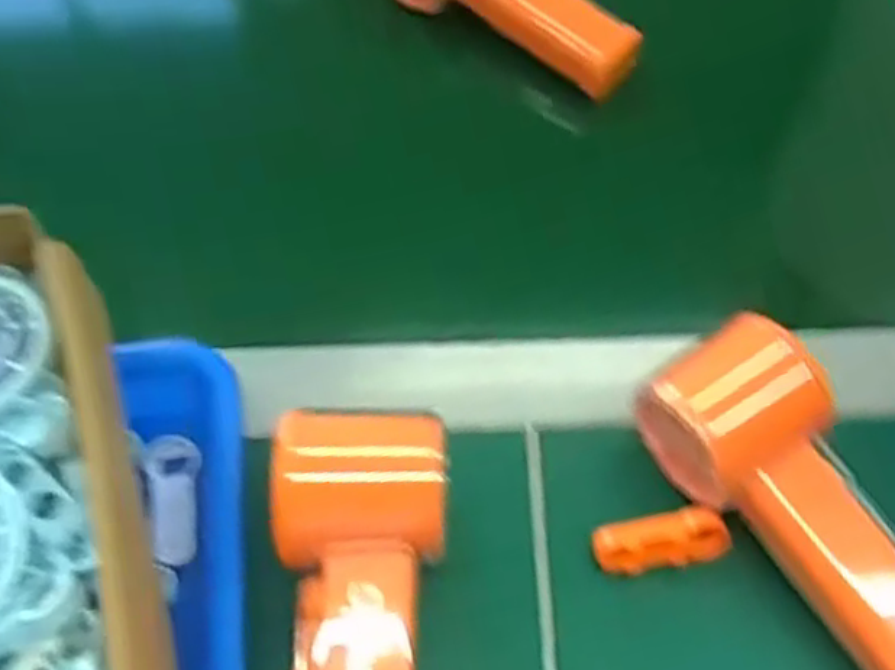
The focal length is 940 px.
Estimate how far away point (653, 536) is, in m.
0.36
